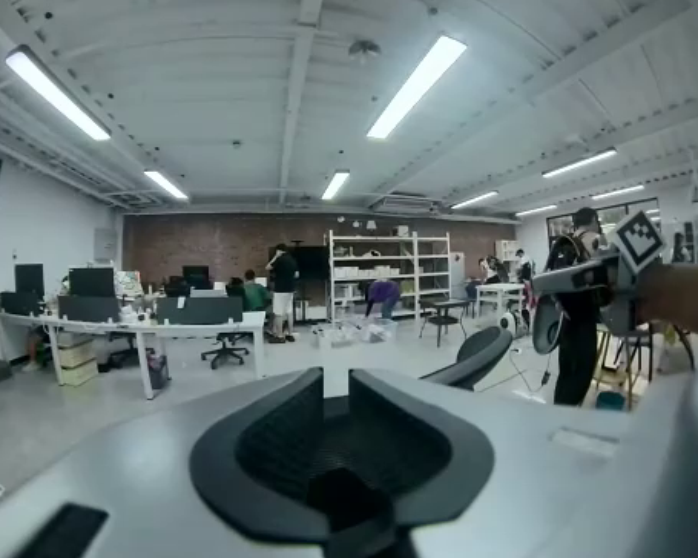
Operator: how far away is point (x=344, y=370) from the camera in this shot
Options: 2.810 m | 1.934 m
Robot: 2.810 m
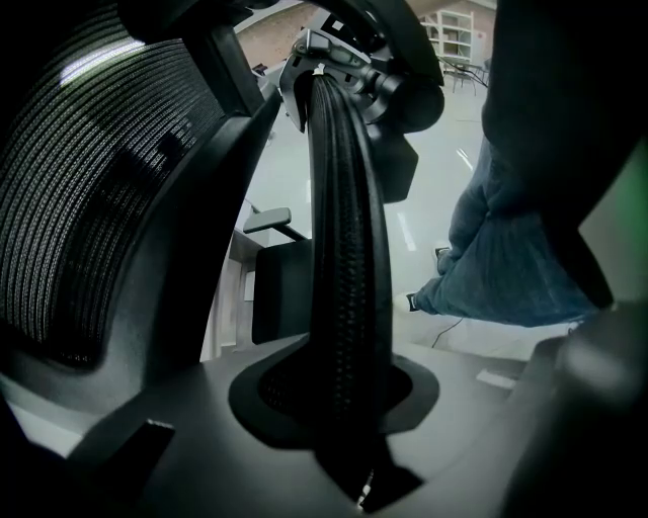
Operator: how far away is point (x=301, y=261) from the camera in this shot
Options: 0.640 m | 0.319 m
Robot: 0.640 m
